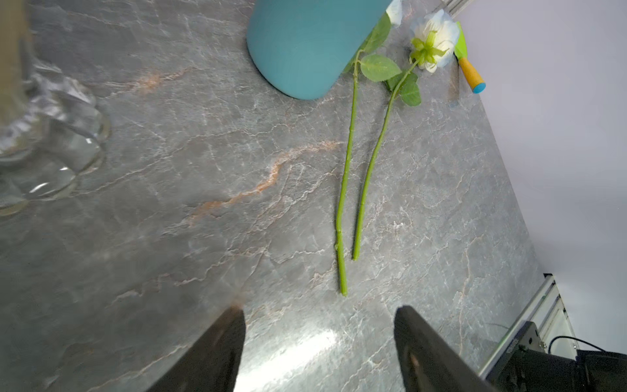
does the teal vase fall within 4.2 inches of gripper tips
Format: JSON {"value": false}
